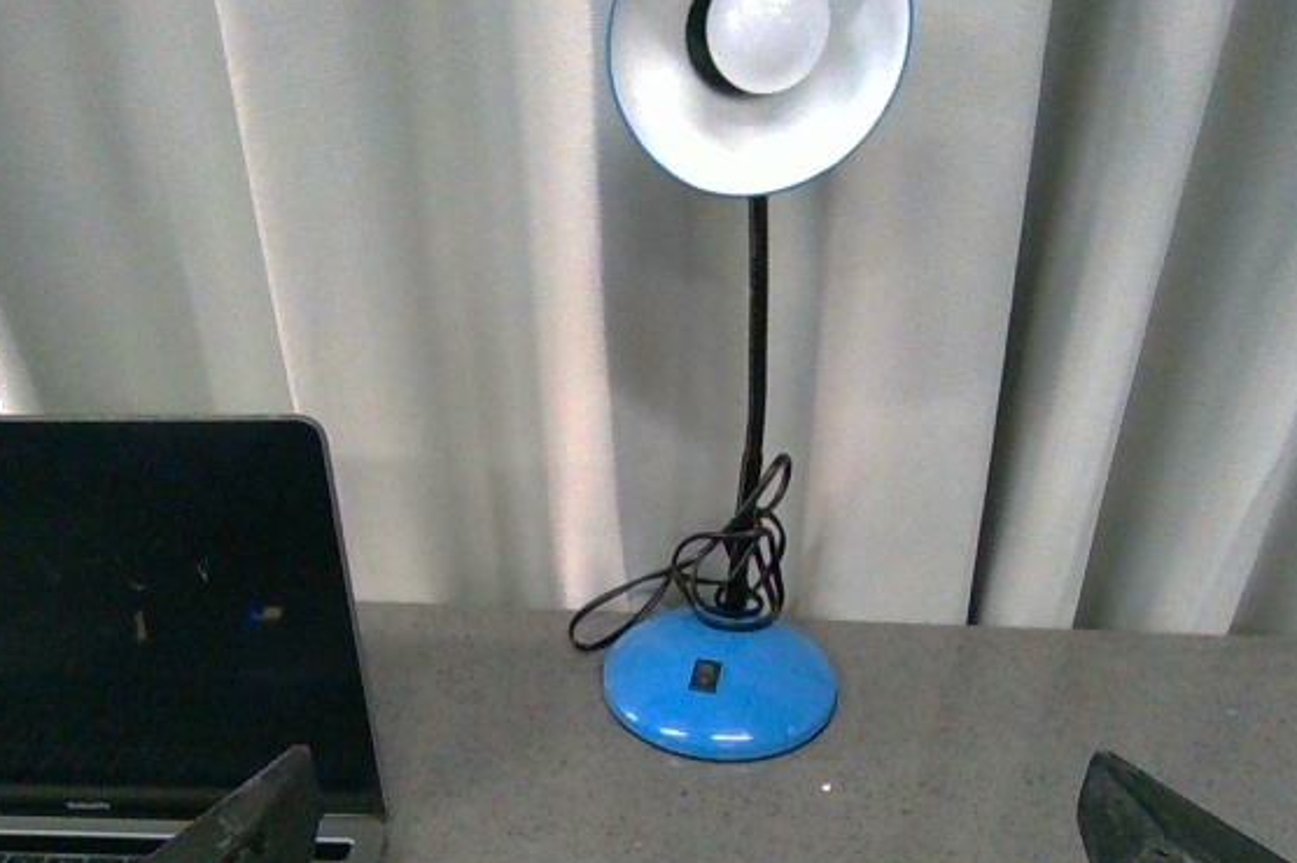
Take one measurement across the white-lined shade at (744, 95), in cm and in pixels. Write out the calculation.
Physical size ~ 10.8 cm
Edge pixels: (614, 95), (892, 95)
Size in pixels = 892 - 614 = 278 px
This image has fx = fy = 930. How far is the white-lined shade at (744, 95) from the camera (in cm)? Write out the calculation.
Distance = focal length * physical size / size in pixels = 930 * 10.8 / 278 = 36.1 cm
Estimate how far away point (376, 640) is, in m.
0.612
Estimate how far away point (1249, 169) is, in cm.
48.9
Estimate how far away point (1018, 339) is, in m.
0.546
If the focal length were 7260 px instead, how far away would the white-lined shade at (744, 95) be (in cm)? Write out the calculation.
Distance = focal length * physical size / size in pixels = 7260 * 10.8 / 278 = 282.0 cm
